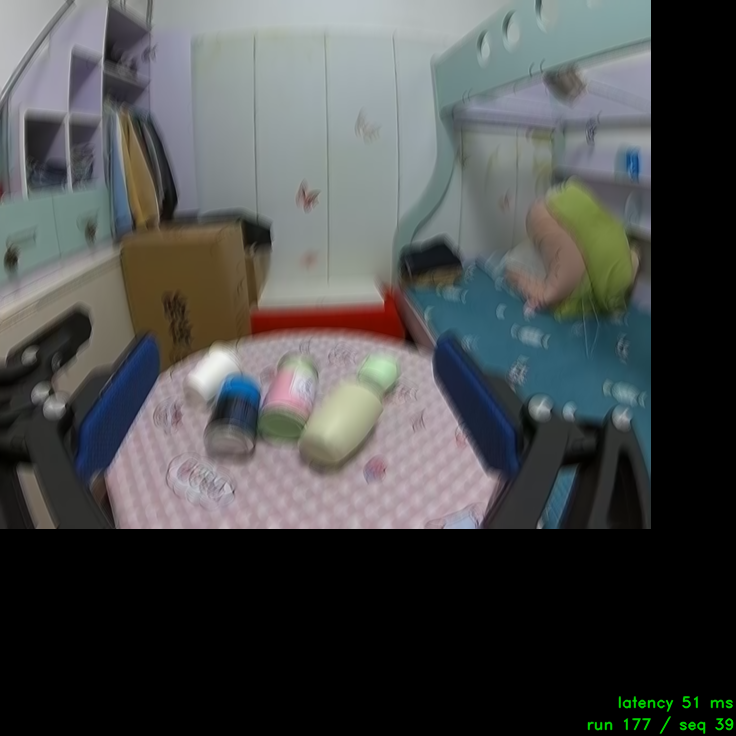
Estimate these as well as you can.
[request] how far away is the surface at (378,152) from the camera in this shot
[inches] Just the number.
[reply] 70.1
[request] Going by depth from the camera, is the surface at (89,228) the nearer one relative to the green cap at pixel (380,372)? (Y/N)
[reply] N
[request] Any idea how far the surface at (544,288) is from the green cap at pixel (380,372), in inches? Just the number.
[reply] 48.5
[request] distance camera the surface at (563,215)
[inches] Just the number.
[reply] 51.5
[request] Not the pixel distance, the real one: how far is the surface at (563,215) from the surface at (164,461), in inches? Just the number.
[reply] 67.4
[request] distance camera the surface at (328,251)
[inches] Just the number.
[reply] 75.5
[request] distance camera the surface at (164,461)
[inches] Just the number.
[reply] 14.0
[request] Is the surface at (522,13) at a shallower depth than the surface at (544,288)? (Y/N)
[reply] Y
